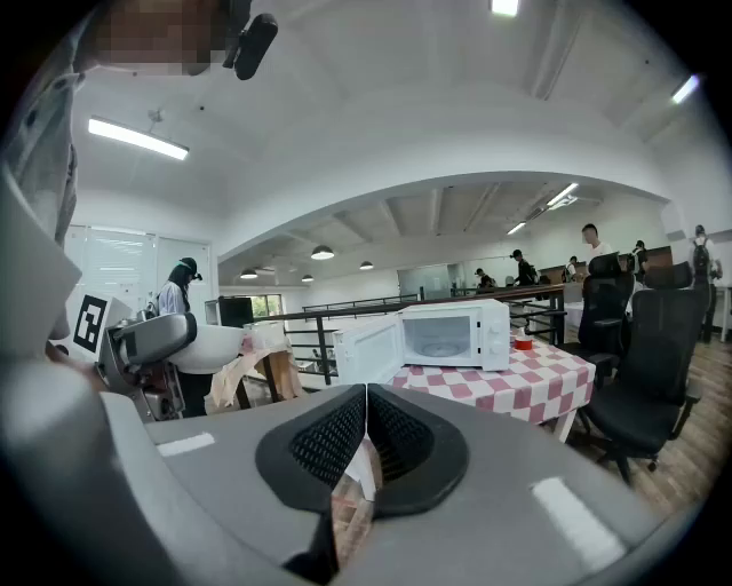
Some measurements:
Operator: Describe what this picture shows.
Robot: A fisheye view past a gripper's black jaws shows a white appliance with its door open on a checkered tablecloth, with office chairs and several people around a large white room.
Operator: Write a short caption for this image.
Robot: A gripper faces an open white microwave in a busy workspace.
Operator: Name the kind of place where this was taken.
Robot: A large indoor workspace or lab
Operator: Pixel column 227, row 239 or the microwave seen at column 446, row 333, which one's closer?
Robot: the microwave seen at column 446, row 333
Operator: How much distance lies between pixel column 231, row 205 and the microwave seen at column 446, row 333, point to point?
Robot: 3.66 m
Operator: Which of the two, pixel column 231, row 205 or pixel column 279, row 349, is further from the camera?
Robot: pixel column 231, row 205
